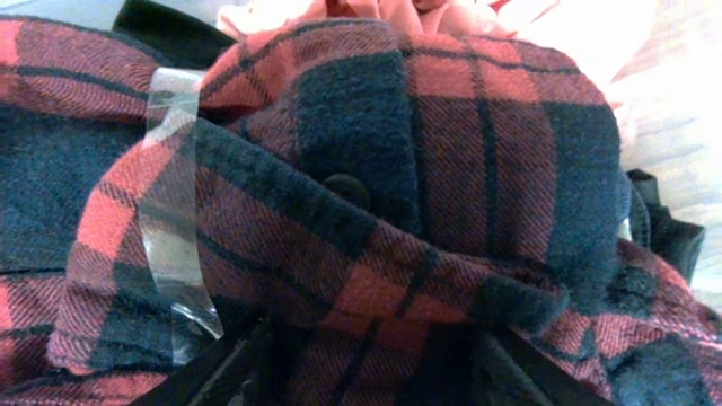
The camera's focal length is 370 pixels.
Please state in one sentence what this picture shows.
The picture shows a close-up of a crumpled red and dark plaid garment with a clear, shiny strip on it.
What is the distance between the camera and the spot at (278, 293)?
8.2 cm
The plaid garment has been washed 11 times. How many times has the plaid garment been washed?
11 times
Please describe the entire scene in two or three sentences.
A rumpled plaid garment in red and dark blue or black fills most of the view, with a dark button and a clear, glossy strip visible on it. Pink fabric lies behind it at the top, and some black material shows at the edges. A pale surface is visible on the right, while dark, blurred shapes, probably the gripper, appear at the bottom.
